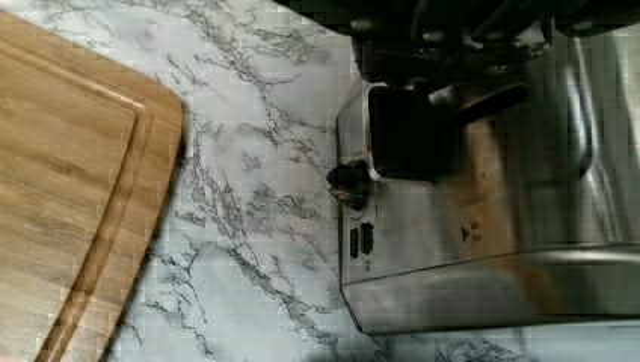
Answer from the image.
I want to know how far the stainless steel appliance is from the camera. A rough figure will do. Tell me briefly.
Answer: Around 16 cm.
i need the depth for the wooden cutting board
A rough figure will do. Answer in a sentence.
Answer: The wooden cutting board sits about 25 cm away.
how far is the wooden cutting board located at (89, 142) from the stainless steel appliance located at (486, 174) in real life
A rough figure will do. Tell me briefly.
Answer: Approximately 20 cm.
